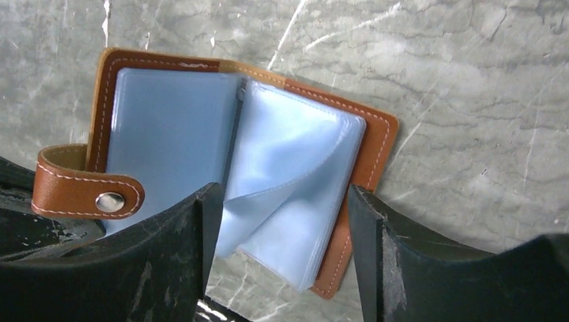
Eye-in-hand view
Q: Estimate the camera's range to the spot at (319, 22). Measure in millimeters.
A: 151
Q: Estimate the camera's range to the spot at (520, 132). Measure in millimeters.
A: 126
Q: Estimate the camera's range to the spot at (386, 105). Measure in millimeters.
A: 147
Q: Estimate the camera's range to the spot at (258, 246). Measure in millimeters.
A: 188
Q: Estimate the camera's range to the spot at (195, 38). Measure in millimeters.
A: 184
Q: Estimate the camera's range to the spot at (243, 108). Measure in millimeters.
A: 170
